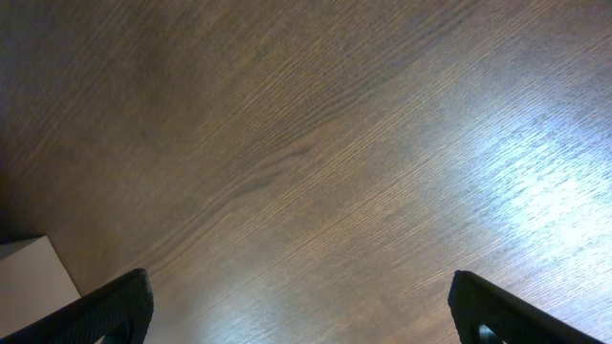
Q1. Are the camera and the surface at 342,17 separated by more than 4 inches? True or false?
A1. true

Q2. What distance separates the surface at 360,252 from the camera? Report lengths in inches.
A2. Looks like 12 inches.

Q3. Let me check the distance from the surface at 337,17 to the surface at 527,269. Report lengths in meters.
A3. Around 0.30 meters.

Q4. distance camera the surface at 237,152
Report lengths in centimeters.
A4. 29 centimeters from the camera.

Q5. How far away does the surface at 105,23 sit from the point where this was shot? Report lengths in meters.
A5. 0.27 meters or so.

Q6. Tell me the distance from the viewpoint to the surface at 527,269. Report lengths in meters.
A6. It's 0.30 meters away.

